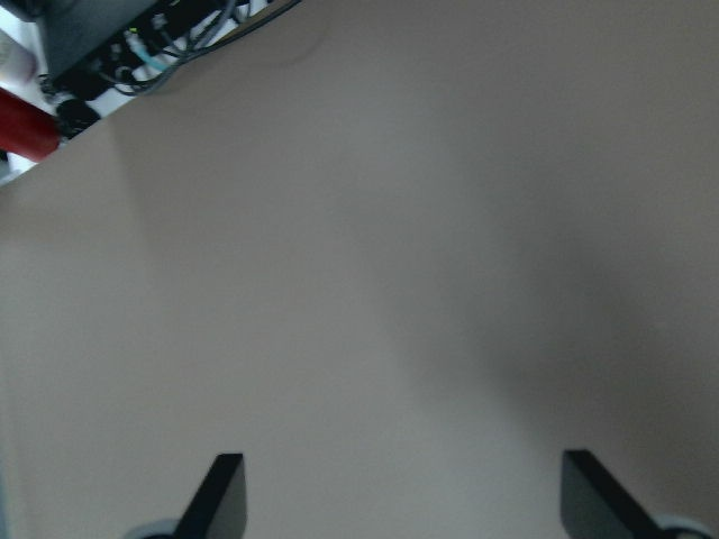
1. Could you estimate how far pixel (633, 97) is from the camera?
Options: 57.2 centimetres | 38.5 centimetres
38.5 centimetres
2. Figure out the depth difference between pixel (391, 229) and the closer pixel (560, 376)
Options: 3.8 centimetres | 8.1 centimetres
8.1 centimetres
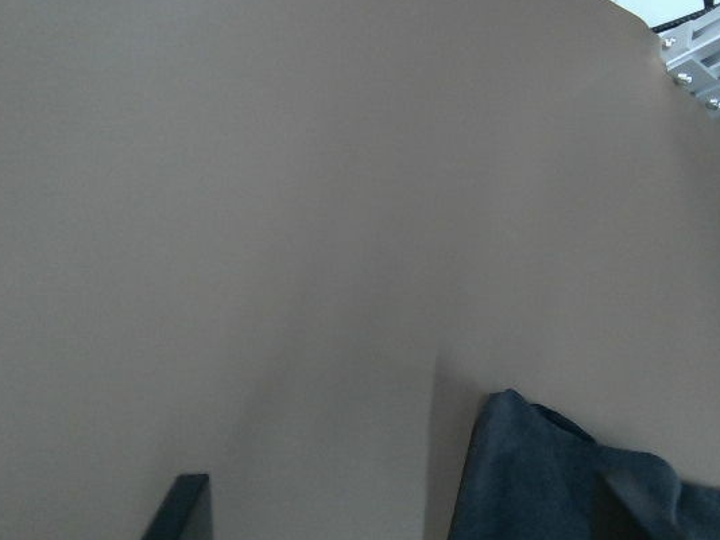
3. Could you estimate how far pixel (521, 372) is from the camera?
Options: 30.3 centimetres | 14.3 centimetres | 64.0 centimetres
30.3 centimetres
4. Figure out the depth difference between pixel (258, 175) and the closer pixel (85, 388)
Options: 5.3 centimetres | 3.3 centimetres | 2.1 centimetres | 8.4 centimetres
5.3 centimetres
